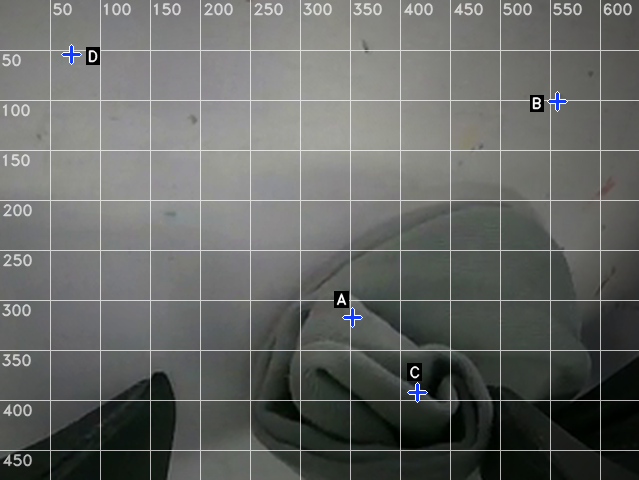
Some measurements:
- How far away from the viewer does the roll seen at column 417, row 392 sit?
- 14.3 cm
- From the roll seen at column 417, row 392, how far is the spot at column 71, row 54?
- 8.3 cm
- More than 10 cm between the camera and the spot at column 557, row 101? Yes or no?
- Yes
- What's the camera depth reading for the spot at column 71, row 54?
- 12.4 cm
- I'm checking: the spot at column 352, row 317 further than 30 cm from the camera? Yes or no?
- No
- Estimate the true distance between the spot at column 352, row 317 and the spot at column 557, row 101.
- 7.0 cm
